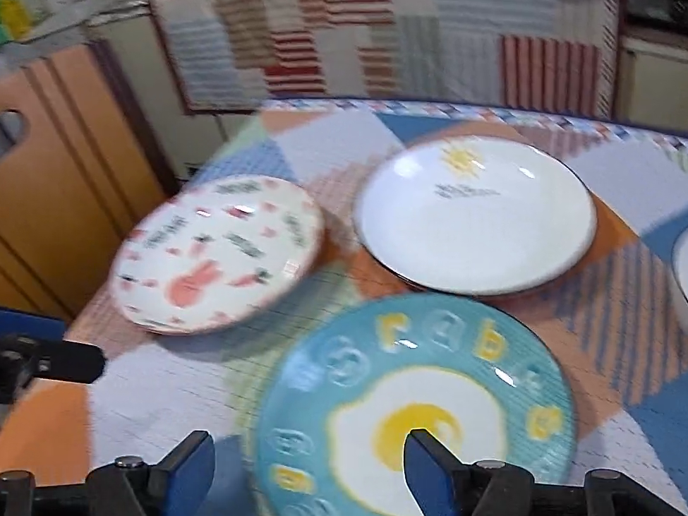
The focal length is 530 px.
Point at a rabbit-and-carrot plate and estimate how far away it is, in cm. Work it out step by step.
Location: (226, 250)
Endpoints: (123, 314), (309, 195)
Apparent span = sqrt((309 - 123)^2 + (314 - 195)^2) = 221 px
True span: about 19.8 cm
Distance = focal length * true span / apparent span = 530 * 19.8 / 221 = 47.5 cm
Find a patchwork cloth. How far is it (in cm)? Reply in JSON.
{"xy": [382, 23], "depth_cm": 119.0}
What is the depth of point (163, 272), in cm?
49.2
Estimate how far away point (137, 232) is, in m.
0.502
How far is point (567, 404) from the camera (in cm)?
28.4
